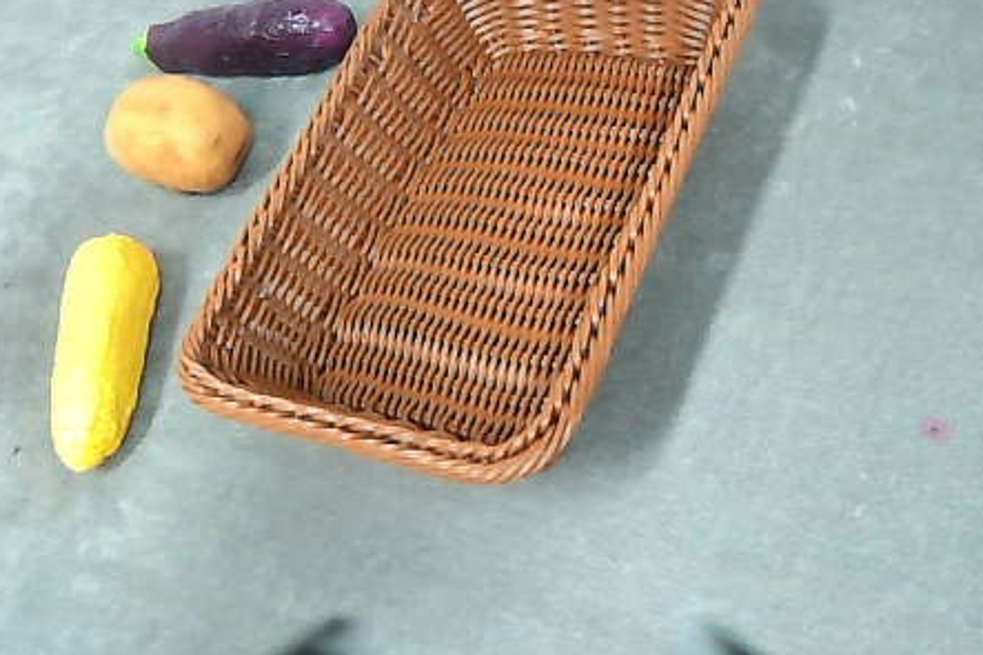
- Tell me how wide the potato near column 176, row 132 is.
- about 75 millimeters
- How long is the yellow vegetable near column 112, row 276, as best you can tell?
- about 124 millimeters
